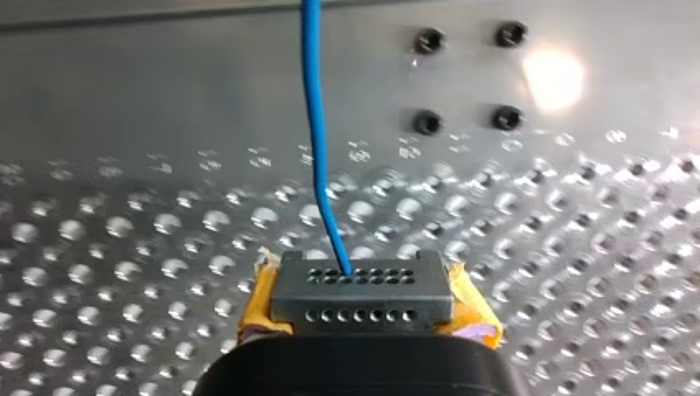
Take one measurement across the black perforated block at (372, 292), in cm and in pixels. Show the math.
Physical size: about 4.2 cm
Edge pixels: (273, 292), (451, 292)
Size in the image = 451 - 273 = 178 px
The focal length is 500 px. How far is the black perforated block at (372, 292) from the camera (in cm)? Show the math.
Depth = focal length * physical size / size in the image = 500 * 4.2 / 178 = 11.8 cm
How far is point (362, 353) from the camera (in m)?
0.081
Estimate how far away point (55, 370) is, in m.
0.226
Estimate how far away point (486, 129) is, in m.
0.195
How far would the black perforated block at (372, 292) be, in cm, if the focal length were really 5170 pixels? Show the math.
Depth = focal length * physical size / size in the image = 5170 * 4.2 / 178 = 122.0 cm
